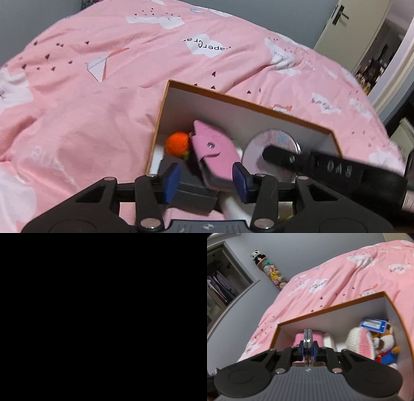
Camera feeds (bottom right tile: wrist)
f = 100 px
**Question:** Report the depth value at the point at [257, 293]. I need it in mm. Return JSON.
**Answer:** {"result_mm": 1612}

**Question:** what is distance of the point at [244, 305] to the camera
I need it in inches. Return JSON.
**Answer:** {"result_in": 52.3}

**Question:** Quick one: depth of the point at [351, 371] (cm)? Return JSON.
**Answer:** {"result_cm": 5.1}

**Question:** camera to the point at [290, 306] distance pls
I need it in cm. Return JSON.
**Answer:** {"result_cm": 56.8}

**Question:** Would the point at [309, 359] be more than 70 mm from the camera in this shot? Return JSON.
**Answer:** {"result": true}

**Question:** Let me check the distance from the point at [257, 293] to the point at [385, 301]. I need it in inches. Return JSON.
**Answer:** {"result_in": 75.1}

